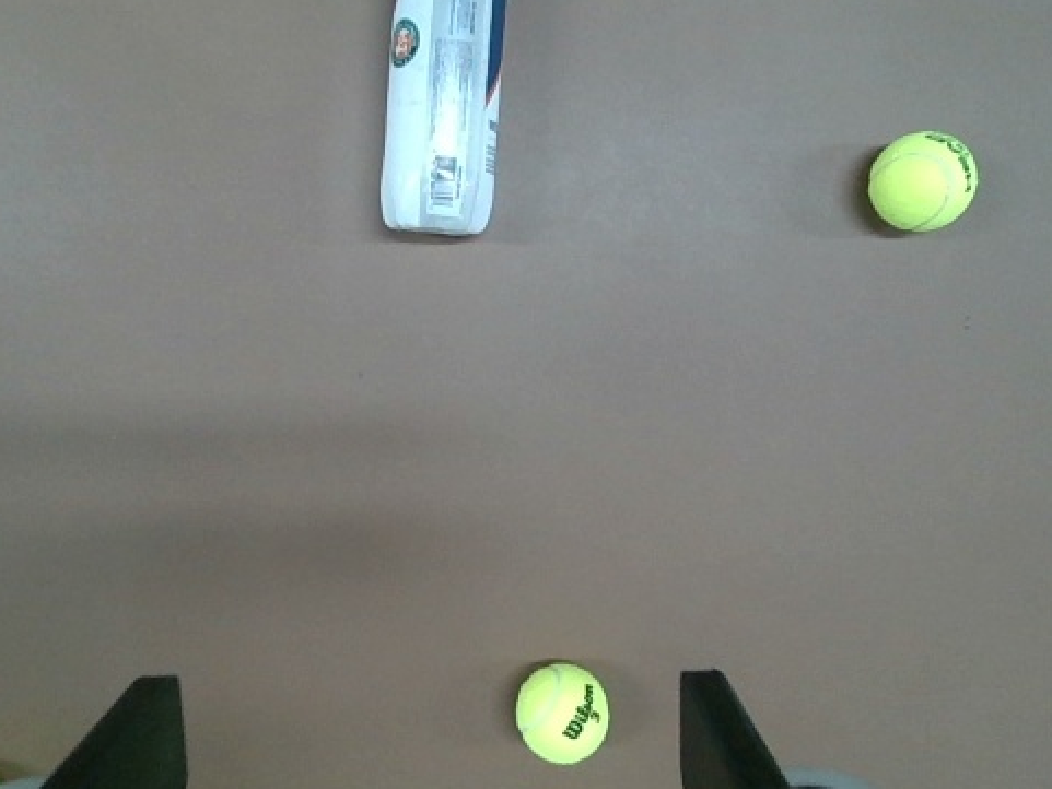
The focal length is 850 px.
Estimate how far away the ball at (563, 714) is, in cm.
57.8
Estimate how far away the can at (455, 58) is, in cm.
55.7
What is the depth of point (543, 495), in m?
0.64
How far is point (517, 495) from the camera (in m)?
0.64
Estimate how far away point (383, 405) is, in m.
0.63
